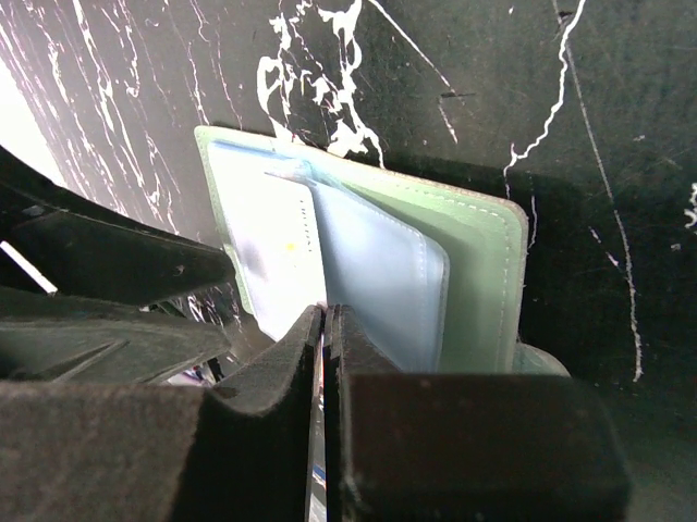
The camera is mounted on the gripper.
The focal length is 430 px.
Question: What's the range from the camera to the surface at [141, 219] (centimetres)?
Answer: 36.7 centimetres

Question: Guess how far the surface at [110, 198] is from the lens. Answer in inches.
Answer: 16.4 inches

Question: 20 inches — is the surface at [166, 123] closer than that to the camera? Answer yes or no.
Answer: yes

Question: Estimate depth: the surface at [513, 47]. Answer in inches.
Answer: 3.3 inches

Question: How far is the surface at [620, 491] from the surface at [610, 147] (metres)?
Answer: 0.068 metres

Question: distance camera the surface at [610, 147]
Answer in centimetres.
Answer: 7.8 centimetres

